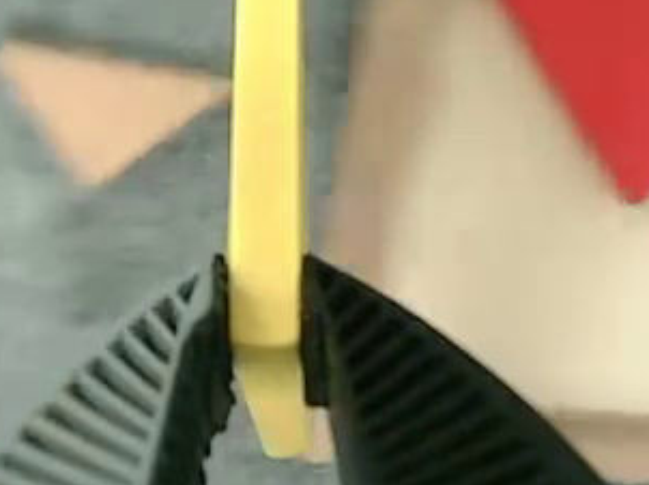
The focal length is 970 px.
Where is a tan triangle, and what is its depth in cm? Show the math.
Pixel: (102, 108)
Edges: (92, 185), (114, 58)
Span in pixels = sqrt((114 - 92)^2 + (185 - 58)^2) = 129 px
Physical span ≈ 2.5 cm
Distance = focal length * physical span / span in pixels = 970 * 2.5 / 129 = 18.8 cm
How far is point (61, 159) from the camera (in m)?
0.190
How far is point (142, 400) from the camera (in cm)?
9.9
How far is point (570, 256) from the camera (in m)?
0.199
